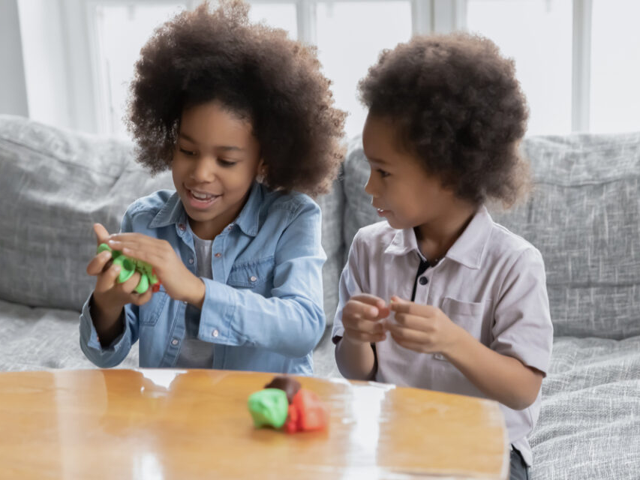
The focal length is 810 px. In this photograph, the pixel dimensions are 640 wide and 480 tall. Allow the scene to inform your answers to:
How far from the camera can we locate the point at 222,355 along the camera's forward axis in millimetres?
1429

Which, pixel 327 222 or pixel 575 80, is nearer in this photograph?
pixel 327 222

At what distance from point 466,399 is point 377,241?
0.51 meters

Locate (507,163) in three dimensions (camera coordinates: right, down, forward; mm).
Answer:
(299, -121, 1298)

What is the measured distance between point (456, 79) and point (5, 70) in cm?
194

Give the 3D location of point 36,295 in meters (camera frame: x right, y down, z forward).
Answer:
(-0.79, 0.15, 2.26)

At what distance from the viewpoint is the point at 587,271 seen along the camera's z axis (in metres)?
1.92

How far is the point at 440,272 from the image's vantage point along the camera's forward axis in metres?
1.32

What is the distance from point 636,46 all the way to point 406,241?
1586 mm

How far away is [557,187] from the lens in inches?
78.2

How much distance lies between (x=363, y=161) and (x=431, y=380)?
0.91 metres

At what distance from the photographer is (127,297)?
1247 mm

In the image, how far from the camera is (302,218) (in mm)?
1465

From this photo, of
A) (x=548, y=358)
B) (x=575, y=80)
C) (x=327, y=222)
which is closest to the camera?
(x=548, y=358)

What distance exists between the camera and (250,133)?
4.65 ft

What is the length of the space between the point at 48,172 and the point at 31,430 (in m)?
1.51

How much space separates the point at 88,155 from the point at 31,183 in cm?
18

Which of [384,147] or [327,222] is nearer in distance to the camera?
[384,147]

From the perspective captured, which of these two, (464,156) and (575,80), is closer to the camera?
(464,156)

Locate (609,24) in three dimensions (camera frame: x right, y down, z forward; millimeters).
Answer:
(904, -673, 2542)

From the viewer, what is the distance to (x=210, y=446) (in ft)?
2.71

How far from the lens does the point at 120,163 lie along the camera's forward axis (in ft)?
7.52

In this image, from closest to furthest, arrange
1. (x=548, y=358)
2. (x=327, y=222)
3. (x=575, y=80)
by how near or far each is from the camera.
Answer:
(x=548, y=358) < (x=327, y=222) < (x=575, y=80)
